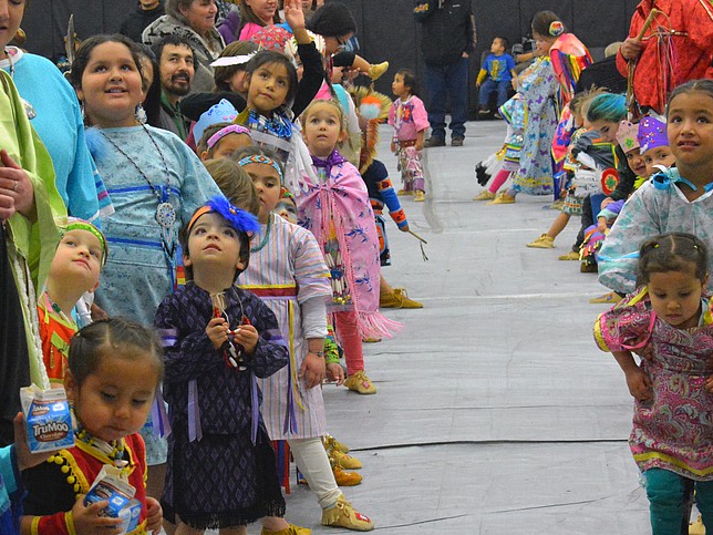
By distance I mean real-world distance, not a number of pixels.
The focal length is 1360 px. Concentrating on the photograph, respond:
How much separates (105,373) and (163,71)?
232cm

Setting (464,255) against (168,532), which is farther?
(464,255)

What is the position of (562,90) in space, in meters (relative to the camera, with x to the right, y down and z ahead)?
(1.71, -1.47, 11.33)

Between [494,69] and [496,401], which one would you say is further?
[494,69]

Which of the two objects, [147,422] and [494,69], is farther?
[494,69]

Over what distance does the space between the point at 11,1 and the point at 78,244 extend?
2.01 ft

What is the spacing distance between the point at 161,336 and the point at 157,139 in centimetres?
62

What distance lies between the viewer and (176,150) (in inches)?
149

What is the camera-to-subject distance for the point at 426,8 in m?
15.9

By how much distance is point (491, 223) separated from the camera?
1042 centimetres

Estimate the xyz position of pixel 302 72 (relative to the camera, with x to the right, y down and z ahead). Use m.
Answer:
(-0.21, -0.77, 5.37)

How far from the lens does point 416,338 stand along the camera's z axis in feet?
22.2

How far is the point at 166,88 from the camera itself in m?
4.83

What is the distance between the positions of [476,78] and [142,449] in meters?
16.1

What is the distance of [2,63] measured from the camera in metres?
3.17

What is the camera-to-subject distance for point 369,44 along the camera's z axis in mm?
18248

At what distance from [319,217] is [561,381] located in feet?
4.19

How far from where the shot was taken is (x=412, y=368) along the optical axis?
6167 millimetres

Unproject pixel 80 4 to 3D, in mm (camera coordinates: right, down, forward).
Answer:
(-3642, -3460, 17749)

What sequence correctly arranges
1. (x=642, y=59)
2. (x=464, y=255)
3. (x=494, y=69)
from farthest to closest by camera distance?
1. (x=494, y=69)
2. (x=464, y=255)
3. (x=642, y=59)

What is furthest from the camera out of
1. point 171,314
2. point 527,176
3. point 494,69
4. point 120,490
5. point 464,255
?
point 494,69

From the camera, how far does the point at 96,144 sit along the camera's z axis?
3684mm

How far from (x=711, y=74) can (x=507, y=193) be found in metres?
4.56
